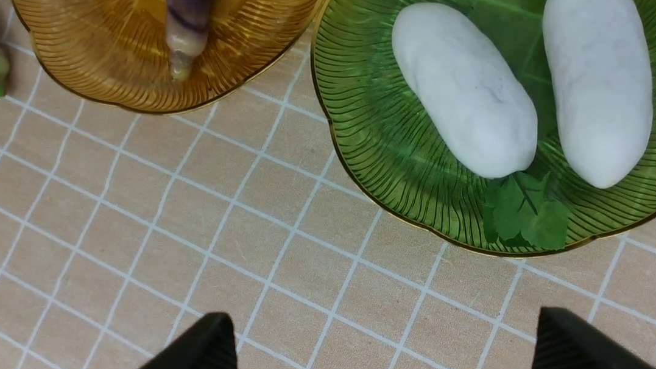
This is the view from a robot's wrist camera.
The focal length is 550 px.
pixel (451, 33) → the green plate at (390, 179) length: 0.094 metres
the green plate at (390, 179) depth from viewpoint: 0.347 metres
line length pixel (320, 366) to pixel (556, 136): 0.211 metres
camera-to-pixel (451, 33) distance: 0.322 metres
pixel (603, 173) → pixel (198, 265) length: 0.262 metres
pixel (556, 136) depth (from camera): 0.346 metres
